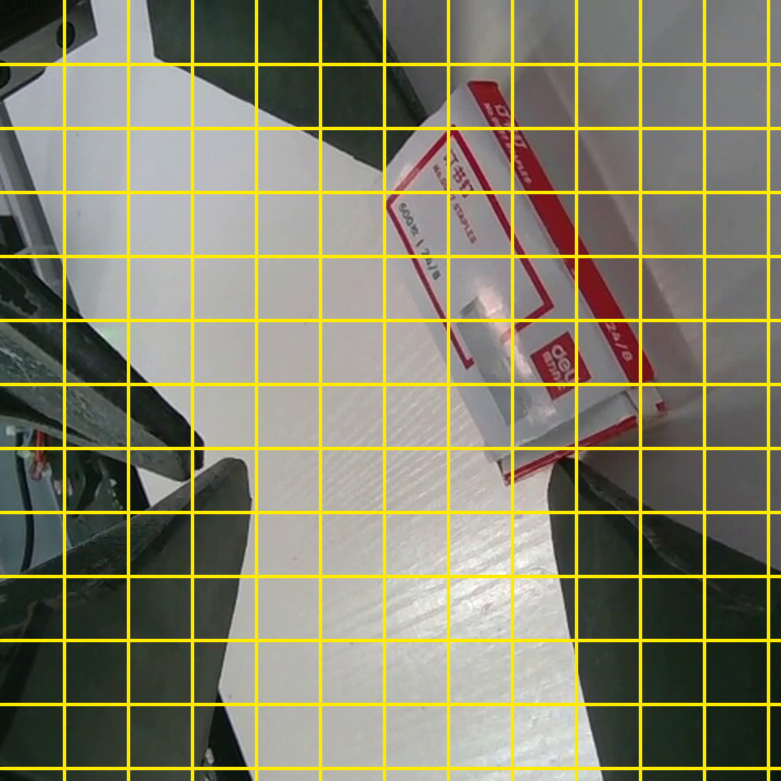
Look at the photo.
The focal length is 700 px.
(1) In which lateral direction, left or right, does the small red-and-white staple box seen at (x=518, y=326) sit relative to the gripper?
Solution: It's right for the small red-and-white staple box seen at (x=518, y=326).
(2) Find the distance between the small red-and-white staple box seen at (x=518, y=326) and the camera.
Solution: I'd estimate 13.6 cm.
